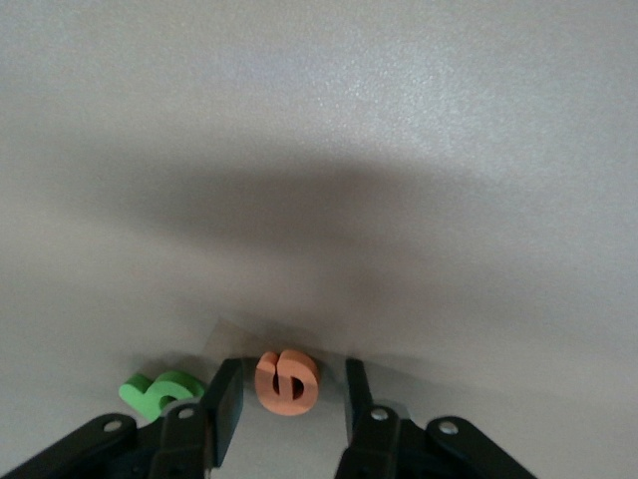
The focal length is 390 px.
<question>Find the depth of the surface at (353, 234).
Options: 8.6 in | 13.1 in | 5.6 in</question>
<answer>5.6 in</answer>
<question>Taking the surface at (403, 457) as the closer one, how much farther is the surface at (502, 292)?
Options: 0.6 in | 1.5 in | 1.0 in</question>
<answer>1.5 in</answer>
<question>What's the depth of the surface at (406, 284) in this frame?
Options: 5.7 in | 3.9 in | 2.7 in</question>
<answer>5.7 in</answer>
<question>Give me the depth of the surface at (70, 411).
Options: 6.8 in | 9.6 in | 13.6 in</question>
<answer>6.8 in</answer>
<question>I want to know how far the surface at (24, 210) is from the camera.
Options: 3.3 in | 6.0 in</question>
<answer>6.0 in</answer>
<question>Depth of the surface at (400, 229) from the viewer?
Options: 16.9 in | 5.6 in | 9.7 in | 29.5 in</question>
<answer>5.6 in</answer>
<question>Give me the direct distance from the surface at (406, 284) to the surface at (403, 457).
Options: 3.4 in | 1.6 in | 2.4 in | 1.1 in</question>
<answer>2.4 in</answer>
